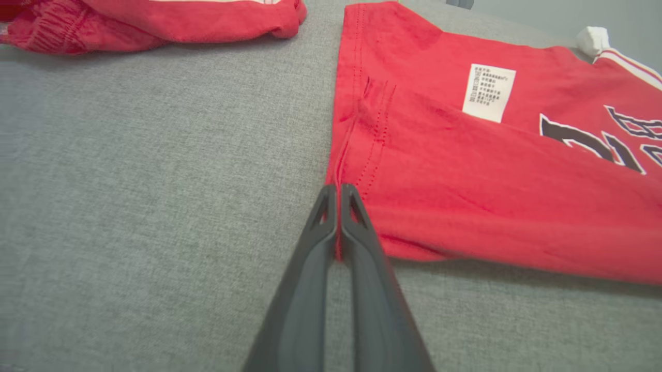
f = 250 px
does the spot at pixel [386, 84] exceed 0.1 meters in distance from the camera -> Yes.
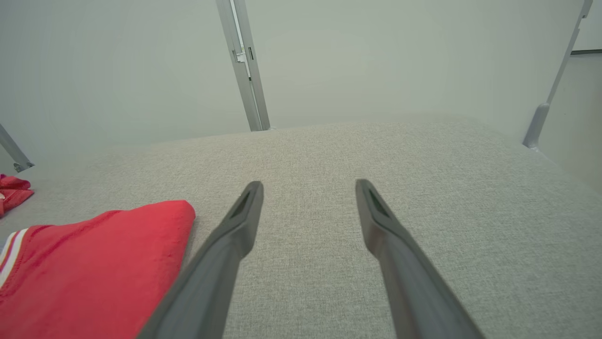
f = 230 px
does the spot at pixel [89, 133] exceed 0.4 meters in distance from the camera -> Yes.
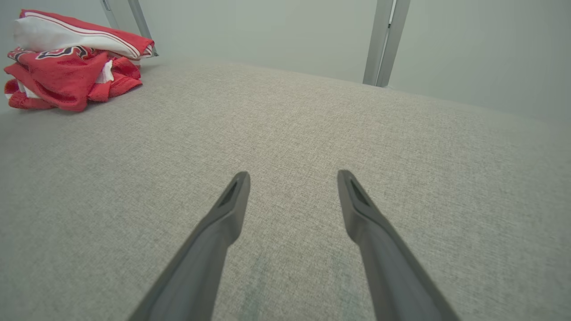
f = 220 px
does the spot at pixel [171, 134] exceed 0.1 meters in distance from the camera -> Yes.
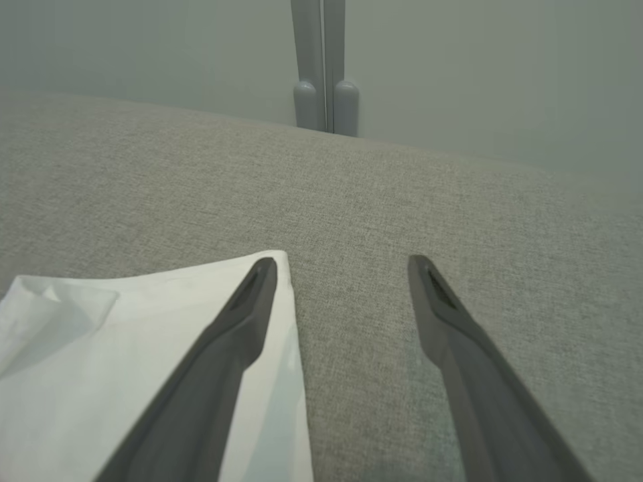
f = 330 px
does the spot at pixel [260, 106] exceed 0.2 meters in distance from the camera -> Yes.
